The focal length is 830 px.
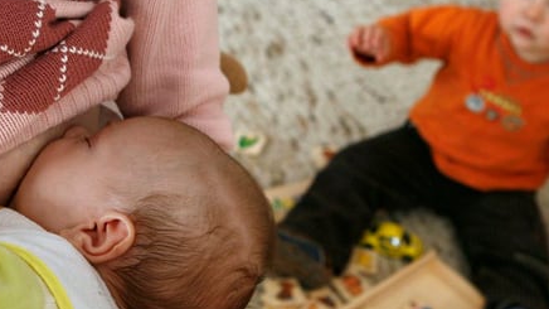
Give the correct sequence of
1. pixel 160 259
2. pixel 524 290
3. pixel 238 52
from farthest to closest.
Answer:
pixel 238 52, pixel 524 290, pixel 160 259

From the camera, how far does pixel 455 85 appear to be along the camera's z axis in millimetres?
1582

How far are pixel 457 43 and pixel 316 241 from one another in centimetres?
46

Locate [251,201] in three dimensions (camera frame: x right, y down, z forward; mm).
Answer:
(-22, 44, 789)

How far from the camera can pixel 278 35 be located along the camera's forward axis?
186 centimetres

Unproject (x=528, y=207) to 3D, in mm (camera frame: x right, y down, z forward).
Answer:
(479, 100, 1598)

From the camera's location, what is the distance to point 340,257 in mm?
1505

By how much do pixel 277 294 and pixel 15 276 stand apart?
2.78ft

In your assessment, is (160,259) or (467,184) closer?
(160,259)

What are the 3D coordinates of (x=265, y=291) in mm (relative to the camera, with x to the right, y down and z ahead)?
(-17, 240, 1447)

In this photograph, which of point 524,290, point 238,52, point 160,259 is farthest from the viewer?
point 238,52

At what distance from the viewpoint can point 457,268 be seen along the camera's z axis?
5.26 ft

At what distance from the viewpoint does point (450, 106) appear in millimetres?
1573

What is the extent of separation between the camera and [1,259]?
25.4 inches

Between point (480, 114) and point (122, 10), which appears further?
point (480, 114)

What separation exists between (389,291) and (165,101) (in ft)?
2.41

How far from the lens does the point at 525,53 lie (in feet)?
5.03

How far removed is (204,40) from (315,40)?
102 centimetres

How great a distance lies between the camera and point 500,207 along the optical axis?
5.20 feet

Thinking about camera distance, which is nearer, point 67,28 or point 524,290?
point 67,28

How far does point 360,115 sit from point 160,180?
1.08 metres

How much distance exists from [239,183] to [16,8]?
26 cm

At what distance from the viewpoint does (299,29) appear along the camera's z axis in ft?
6.24
